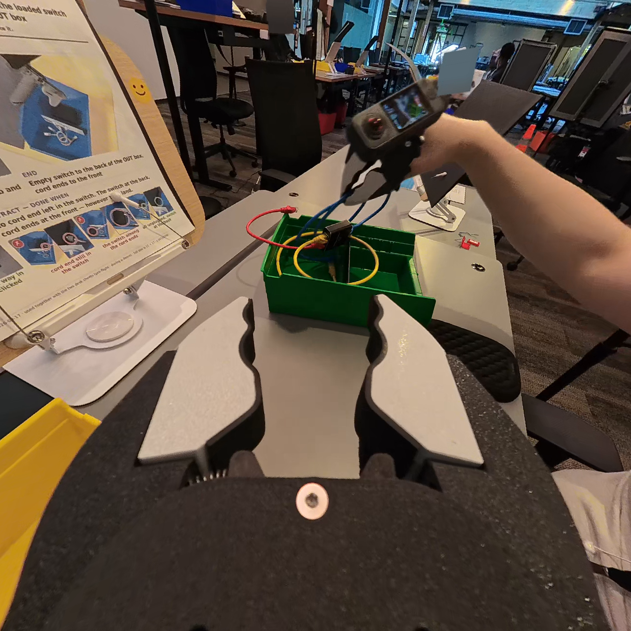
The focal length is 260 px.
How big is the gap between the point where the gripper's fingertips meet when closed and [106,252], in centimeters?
28.9

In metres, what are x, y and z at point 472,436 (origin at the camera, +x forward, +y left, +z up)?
(0.065, -0.039, -0.030)

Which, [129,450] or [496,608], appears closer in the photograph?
[496,608]

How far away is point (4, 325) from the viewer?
0.23 m

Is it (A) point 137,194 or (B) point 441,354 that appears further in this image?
(A) point 137,194

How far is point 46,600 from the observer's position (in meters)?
0.04

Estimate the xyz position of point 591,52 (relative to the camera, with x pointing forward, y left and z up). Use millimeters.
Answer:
(1189, -1239, 1181)

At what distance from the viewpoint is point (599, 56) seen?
117.9cm

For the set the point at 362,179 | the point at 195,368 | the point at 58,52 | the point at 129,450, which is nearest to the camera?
the point at 129,450

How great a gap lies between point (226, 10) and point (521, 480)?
2674mm

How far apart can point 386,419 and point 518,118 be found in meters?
0.82

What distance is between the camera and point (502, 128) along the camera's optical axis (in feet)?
2.03

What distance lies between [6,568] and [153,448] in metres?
0.35

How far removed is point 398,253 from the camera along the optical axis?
59.3 centimetres

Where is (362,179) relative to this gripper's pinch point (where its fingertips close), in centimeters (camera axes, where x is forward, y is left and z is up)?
(91.5, -18.7, 53.7)

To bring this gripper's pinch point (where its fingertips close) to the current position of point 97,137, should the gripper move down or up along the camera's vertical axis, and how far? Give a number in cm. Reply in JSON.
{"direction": "up", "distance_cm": 18.3}

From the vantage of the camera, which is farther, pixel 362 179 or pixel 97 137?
pixel 362 179

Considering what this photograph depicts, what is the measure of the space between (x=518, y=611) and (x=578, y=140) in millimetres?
3049

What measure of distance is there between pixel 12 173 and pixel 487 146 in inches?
19.80

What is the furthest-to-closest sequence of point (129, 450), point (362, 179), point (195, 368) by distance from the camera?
1. point (362, 179)
2. point (195, 368)
3. point (129, 450)

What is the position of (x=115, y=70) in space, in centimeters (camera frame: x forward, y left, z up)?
(29.4, 22.2, 27.2)

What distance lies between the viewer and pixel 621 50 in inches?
44.82

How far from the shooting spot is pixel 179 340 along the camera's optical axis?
426 millimetres

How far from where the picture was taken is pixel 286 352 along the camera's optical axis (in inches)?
17.14

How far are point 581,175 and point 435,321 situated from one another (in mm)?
2726

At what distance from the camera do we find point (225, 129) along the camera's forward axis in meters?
3.86

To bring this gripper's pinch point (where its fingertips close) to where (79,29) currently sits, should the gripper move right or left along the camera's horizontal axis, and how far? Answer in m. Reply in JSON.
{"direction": "left", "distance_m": 0.234}
